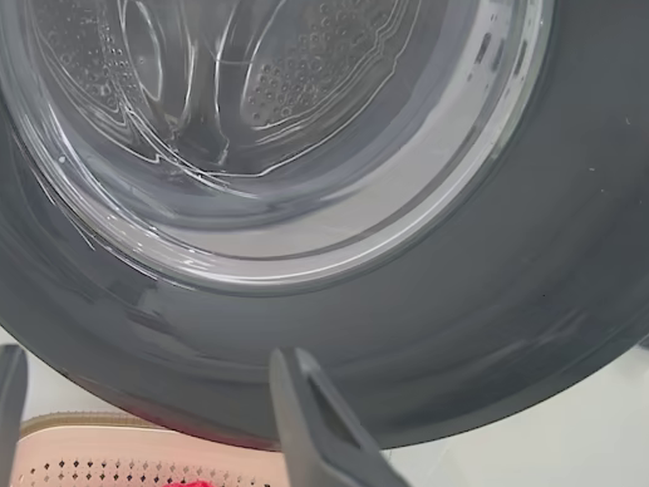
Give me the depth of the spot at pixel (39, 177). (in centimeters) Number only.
37.9
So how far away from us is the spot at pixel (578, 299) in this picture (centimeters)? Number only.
30.1
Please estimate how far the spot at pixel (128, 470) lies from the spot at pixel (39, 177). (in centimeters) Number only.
24.5
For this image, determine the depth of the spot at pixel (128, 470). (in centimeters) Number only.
46.4
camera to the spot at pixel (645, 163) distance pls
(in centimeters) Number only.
28.2
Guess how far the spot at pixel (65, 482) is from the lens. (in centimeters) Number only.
43.9
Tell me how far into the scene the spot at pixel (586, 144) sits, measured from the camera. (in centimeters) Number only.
29.0
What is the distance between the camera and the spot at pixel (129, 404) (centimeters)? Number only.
37.2
